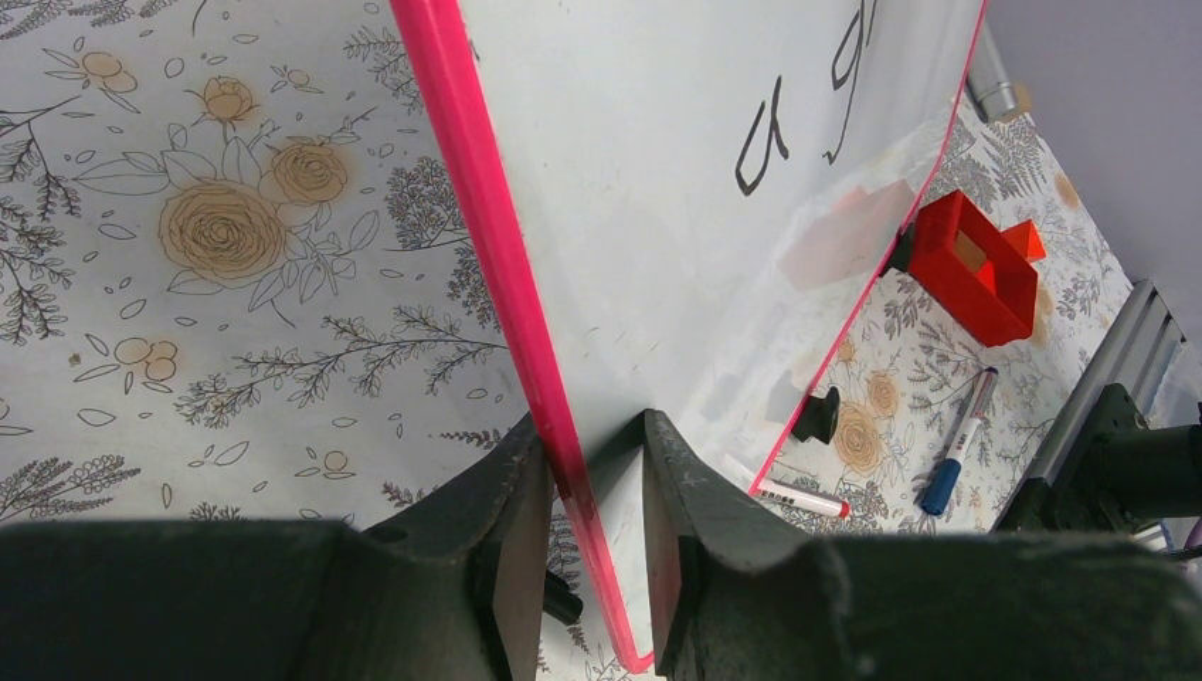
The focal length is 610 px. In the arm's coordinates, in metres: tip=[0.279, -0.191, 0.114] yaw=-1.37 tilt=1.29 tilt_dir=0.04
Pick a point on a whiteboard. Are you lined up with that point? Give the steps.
Whiteboard: pixel (719, 131)
Spot straight below the gripper: (595, 424)
Error right in the image ≈ 0.004 m
Error up in the image ≈ 0.053 m
Image right, in the arm's axes = (cos(yaw), sin(yaw)) = (cos(-1.37), sin(-1.37)) = (0.199, -0.980)
Image up, in the arm's axes = (-sin(yaw), cos(yaw)) = (0.980, 0.199)
Move = error right × image right + error up × image up = 0.004 × (0.199, -0.980) + 0.053 × (0.980, 0.199) = (0.053, 0.007) m
Target = tip + move = (0.279, -0.191) + (0.053, 0.007) = (0.332, -0.184) m
Distance to move = √(0.053² + 0.007²) = 0.053 m
Lined up (within 0.02 m)? 0.053 ≥ 0.02, so no
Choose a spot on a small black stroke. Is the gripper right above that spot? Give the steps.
Small black stroke: pixel (774, 126)
Spot straight below the gripper: (595, 424)
Error right in the image ≈ 0.029 m
Error up in the image ≈ 0.071 m
Image right, in the arm's axes = (cos(yaw), sin(yaw)) = (cos(-1.37), sin(-1.37)) = (0.199, -0.980)
Image up, in the arm's axes = (-sin(yaw), cos(yaw)) = (0.980, 0.199)
Move = error right × image right + error up × image up = 0.029 × (0.199, -0.980) + 0.071 × (0.980, 0.199) = (0.075, -0.014) m
Target = tip + move = (0.279, -0.191) + (0.075, -0.014) = (0.354, -0.205) m
Distance to move = √(0.075² + (-0.014)²) = 0.076 m
Lined up (within 0.02 m)? 0.076 ≥ 0.02, so no
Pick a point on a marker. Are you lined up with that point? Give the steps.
Marker: pixel (937, 495)
Spot straight below the gripper: (595, 424)
Error right in the image ≈ 0.283 m
Error up in the image ≈ 0.014 m, ignoring height (the point only appears below the landing spot because of the viewpoint)
Image right, in the arm's axes = (cos(yaw), sin(yaw)) = (cos(-1.37), sin(-1.37)) = (0.199, -0.980)
Image up, in the arm's axes = (-sin(yaw), cos(yaw)) = (0.980, 0.199)
Move = error right × image right + error up × image up = 0.283 × (0.199, -0.980) + 0.014 × (0.980, 0.199) = (0.070, -0.275) m
Target = tip + move = (0.279, -0.191) + (0.070, -0.275) = (0.349, -0.466) m
Distance to move = √(0.070² + (-0.275)²) = 0.284 m
Lined up (within 0.02 m)? 0.284 ≥ 0.02, so no
